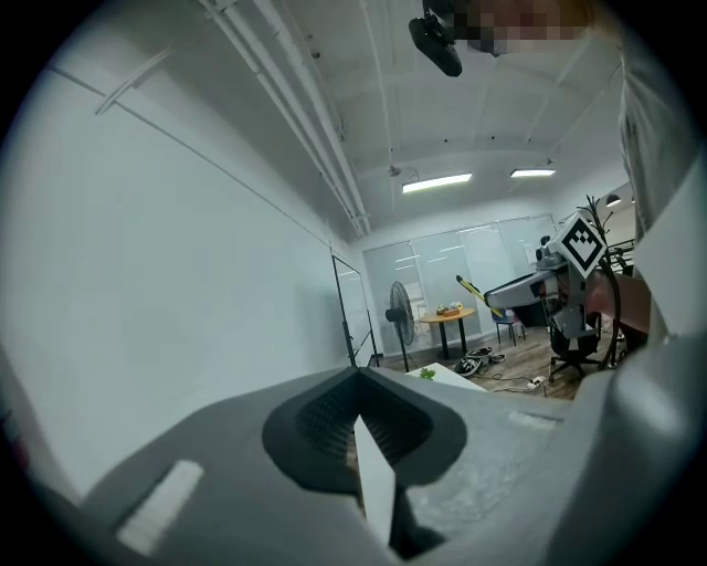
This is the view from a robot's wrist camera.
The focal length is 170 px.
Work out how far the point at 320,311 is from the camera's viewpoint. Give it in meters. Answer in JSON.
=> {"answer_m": 1.620}
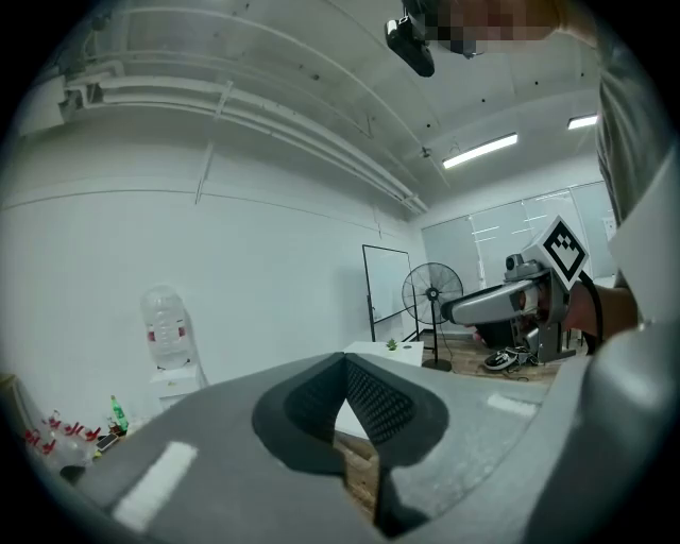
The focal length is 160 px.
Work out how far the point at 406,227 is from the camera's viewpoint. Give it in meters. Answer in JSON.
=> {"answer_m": 3.444}
